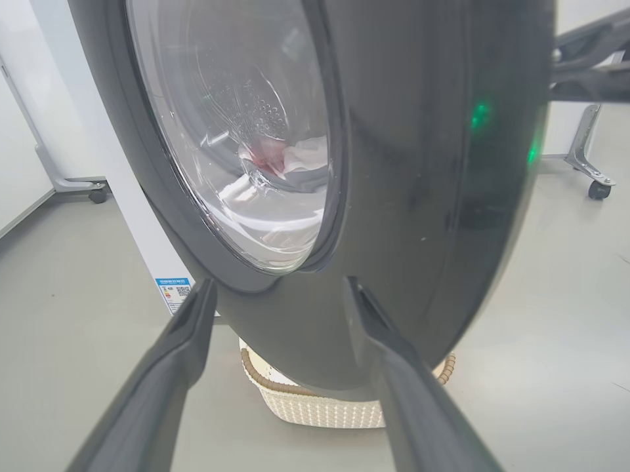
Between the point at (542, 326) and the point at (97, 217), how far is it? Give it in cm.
108.8
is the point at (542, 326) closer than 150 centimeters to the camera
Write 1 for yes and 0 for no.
1
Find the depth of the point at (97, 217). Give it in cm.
85.8
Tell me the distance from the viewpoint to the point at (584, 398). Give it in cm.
52.5
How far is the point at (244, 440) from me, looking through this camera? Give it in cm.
43.8
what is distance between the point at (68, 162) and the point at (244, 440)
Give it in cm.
102.2
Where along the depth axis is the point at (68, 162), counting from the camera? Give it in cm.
95.9
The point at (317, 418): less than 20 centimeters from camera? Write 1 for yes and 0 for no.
0
